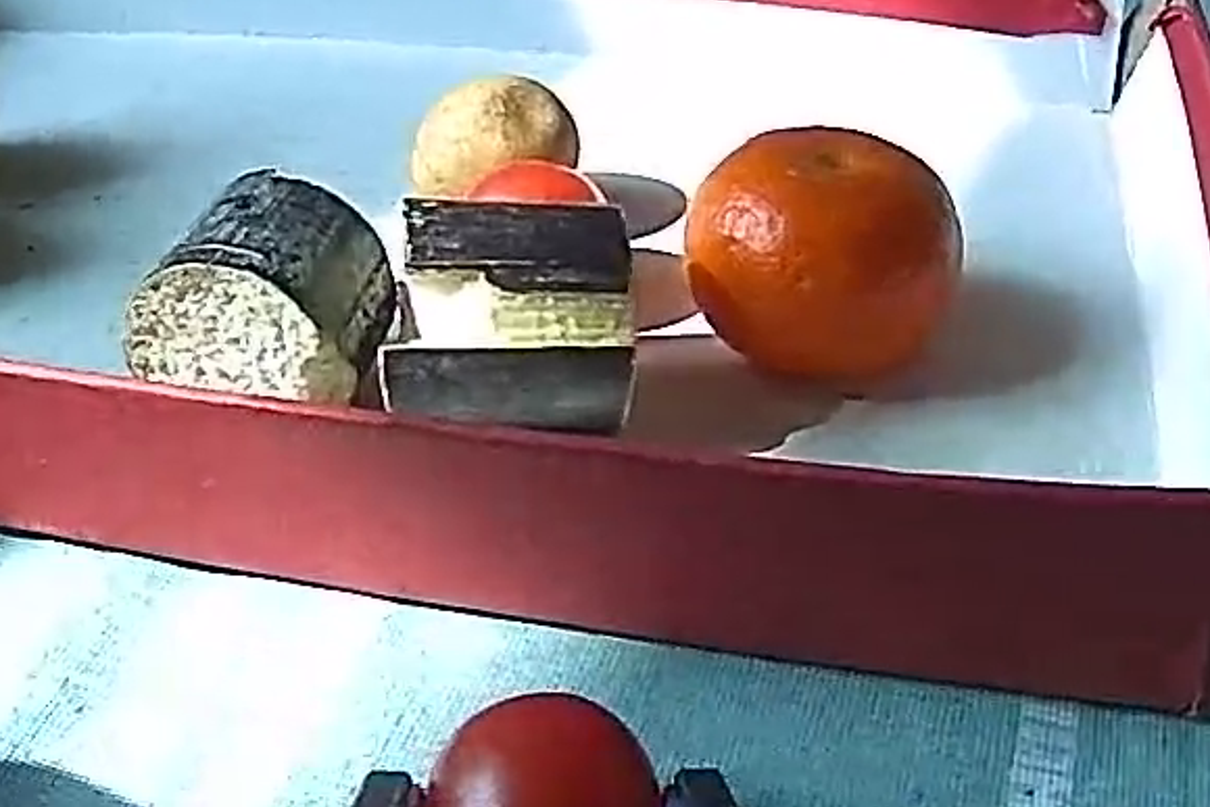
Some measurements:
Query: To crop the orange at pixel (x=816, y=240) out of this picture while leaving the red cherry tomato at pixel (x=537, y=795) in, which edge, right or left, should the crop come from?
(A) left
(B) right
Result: (B) right
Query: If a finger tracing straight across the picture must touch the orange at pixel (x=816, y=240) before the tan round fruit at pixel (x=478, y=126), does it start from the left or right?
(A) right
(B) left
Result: (A) right
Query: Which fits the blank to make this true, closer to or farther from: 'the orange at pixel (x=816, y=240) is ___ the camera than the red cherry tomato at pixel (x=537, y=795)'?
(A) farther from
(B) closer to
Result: (A) farther from
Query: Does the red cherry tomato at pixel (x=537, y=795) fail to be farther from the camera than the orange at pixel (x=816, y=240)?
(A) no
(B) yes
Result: (B) yes
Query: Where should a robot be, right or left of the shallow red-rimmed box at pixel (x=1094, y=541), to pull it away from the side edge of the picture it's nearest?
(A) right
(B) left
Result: (B) left
